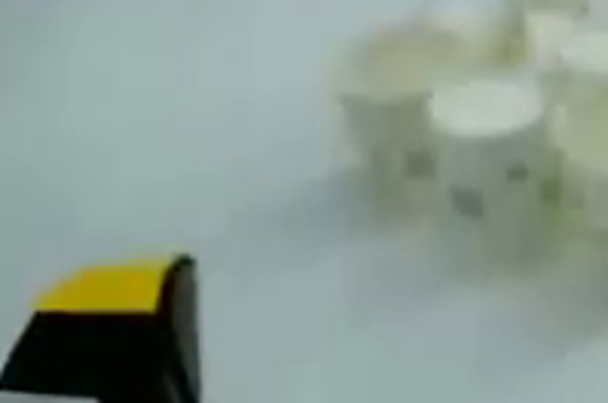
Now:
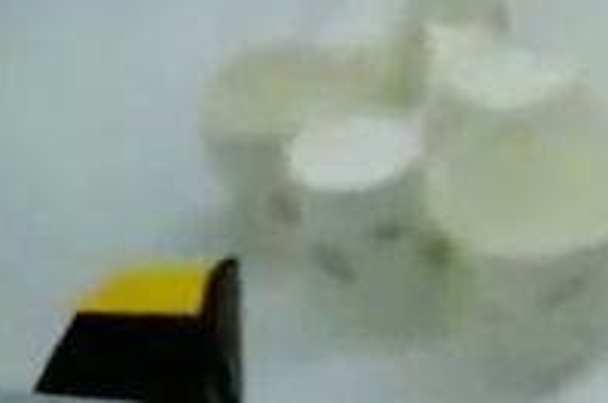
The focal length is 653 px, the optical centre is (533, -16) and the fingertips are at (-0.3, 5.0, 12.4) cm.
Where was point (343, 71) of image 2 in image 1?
[463, 46]
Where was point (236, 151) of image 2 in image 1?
[376, 114]
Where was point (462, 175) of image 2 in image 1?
[577, 122]
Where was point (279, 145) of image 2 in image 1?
[421, 102]
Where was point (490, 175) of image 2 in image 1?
[599, 122]
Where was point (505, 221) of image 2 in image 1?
out of view
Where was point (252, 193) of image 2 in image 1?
[384, 153]
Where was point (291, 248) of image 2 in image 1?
[419, 197]
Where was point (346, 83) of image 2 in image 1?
[467, 55]
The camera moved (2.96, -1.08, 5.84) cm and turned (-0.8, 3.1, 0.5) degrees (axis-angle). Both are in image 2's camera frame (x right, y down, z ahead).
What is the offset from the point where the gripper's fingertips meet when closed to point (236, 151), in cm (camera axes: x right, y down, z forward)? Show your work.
In image 1: (376, 114)
Lens distortion: too large to triangulate
Estimated depth ≈ 23.5 cm
Right of the camera ≈ -11.9 cm
Down from the camera ≈ 6.6 cm
From the fingertips = (right, down, depth) - fingertips = (-11.9, 6.6, 23.5) - (-0.3, 5.0, 12.4) = (-11.6, 1.6, 11.1) cm
Between the fingers? no
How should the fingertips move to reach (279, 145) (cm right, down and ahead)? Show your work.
In image 1: (421, 102)
Lens distortion: too large to triangulate
Estimated depth ≈ 23.5 cm
Right of the camera ≈ -9.9 cm
Down from the camera ≈ 6.2 cm
From the fingertips = (right, down, depth) - fingertips = (-9.9, 6.2, 23.5) - (-0.3, 5.0, 12.4) = (-9.6, 1.2, 11.1) cm
Between the fingers? no
